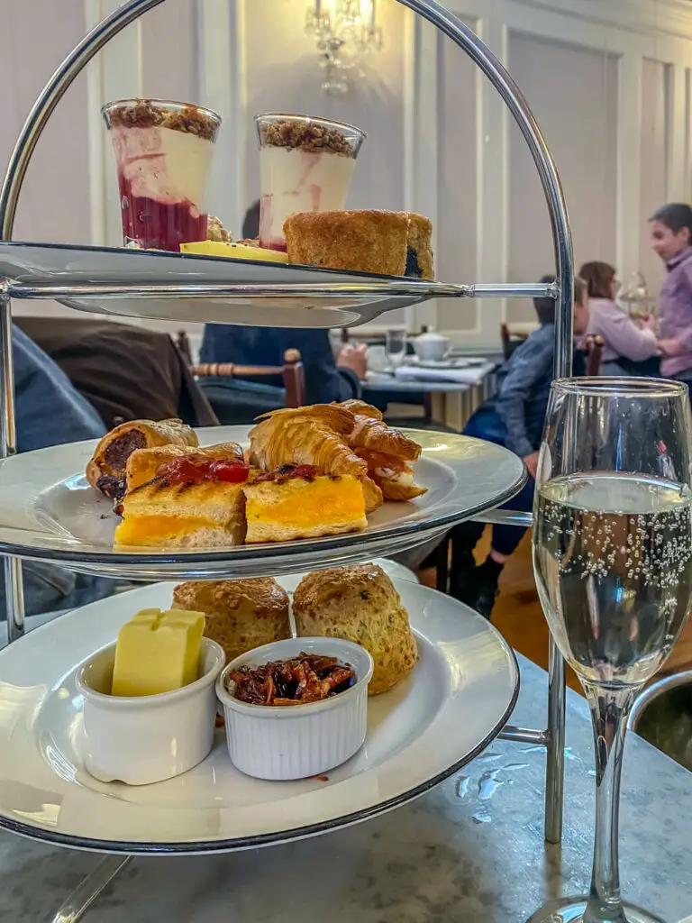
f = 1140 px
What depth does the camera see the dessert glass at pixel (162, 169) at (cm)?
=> The dessert glass at pixel (162, 169) has a depth from the camera of 49 centimetres.
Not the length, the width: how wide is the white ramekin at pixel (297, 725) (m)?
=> The estimated width of the white ramekin at pixel (297, 725) is 0.07 metres.
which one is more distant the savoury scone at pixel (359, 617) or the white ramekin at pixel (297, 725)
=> Depth comparison of the savoury scone at pixel (359, 617) and the white ramekin at pixel (297, 725): the farther is the savoury scone.
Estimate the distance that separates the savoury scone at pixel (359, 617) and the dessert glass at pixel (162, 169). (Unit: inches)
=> The distance from the savoury scone at pixel (359, 617) to the dessert glass at pixel (162, 169) is 9 inches.
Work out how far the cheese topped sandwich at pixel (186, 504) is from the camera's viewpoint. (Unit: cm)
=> The estimated depth of the cheese topped sandwich at pixel (186, 504) from the camera is 45 centimetres.
